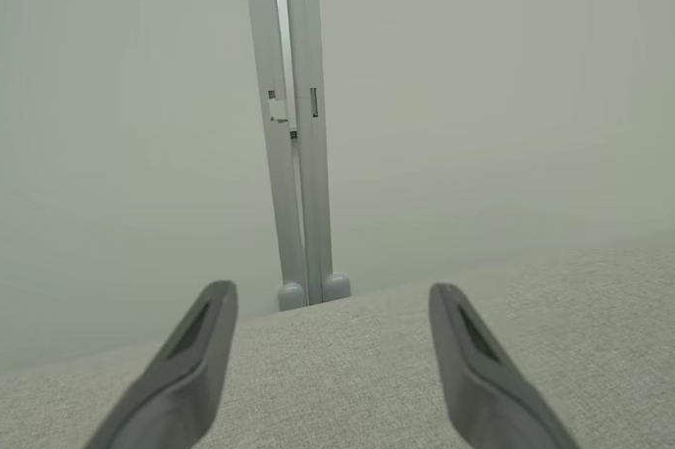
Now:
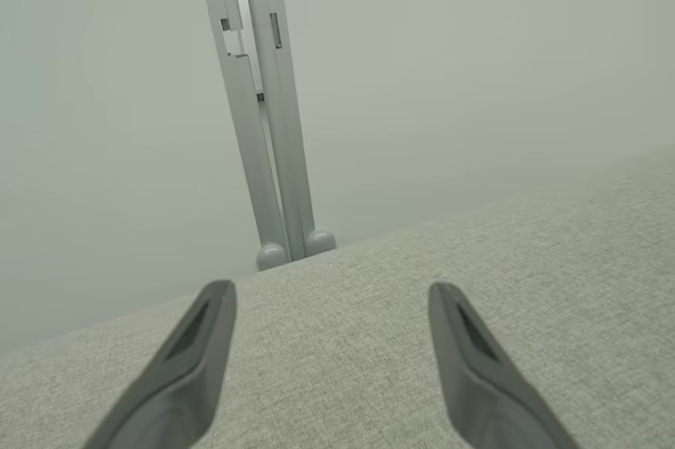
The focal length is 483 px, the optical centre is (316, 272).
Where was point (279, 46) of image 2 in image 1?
[315, 115]
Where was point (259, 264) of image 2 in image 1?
[280, 301]
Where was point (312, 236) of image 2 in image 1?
[329, 279]
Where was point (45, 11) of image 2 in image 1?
[123, 73]
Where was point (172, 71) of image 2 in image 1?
[221, 128]
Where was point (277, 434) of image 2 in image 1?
[280, 443]
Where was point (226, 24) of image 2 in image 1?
[272, 95]
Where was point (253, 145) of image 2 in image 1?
[284, 195]
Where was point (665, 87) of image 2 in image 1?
[670, 169]
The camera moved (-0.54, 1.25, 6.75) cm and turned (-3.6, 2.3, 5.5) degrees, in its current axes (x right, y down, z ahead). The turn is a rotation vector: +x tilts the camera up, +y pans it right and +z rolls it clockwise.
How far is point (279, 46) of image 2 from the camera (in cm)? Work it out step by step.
Match in image 1: (315, 115)
Lens distortion: small
Without the rotation = (315, 115) rotated by (3.6, -2.3, -5.5) degrees = (278, 82)
Parallax in y = 82 − 46 = 36 px
Pixels from centre = 82 − 272 = -190 px
Depth = (focal length × move down − pixels from centre × move ahead) ÷ parallax = (483 × 1.25 − (-190) × 6.75) ÷ 36 = (603.75 − (-1282.5)) ÷ 36 = 1886.25 ÷ 36 = 52.4 cm
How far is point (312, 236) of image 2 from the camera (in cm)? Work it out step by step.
Match in image 1: (329, 279)
Lens distortion: small
Without the rotation = (329, 279) rotated by (3.6, -2.3, -5.5) degrees = (309, 248)
Parallax in y = 248 − 236 = 12 px
Pixels from centre = 248 − 272 = -24 px
Depth = (focal length × move down − pixels from centre × move ahead) ÷ parallax = (483 × 1.25 − (-24) × 6.75) ÷ 12 = (603.75 − (-162)) ÷ 12 = 765.75 ÷ 12 = 63.8 cm
